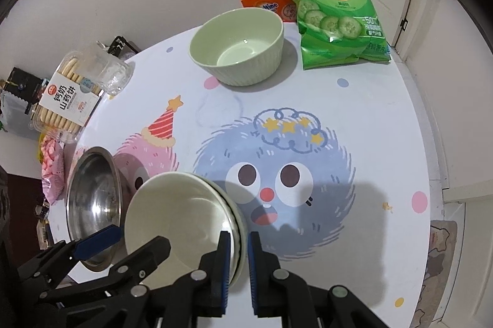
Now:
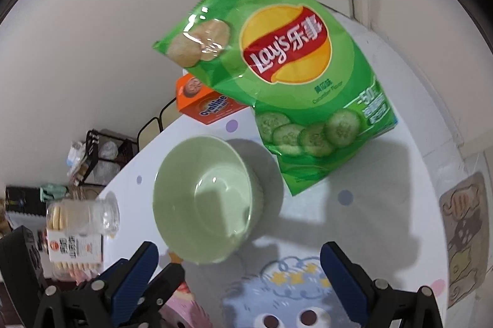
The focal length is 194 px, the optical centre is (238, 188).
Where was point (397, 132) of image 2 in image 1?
[388, 66]
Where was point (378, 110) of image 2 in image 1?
[375, 31]
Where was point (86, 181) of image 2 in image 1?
hidden
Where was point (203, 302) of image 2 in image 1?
[180, 148]
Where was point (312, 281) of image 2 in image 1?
[303, 134]
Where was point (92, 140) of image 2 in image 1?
[117, 45]
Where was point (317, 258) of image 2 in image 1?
[312, 115]
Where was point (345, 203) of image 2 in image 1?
[342, 86]
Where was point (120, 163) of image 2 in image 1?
hidden
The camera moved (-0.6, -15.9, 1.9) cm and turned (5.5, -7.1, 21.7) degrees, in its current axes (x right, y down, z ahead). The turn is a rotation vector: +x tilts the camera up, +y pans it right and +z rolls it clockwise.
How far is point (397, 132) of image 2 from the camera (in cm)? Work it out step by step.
In image 1: (388, 66)
Lens distortion: too large to triangulate
Depth: about 13.7 cm
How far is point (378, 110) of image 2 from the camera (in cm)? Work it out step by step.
In image 1: (375, 31)
Lens distortion: too large to triangulate
Depth: about 10.6 cm
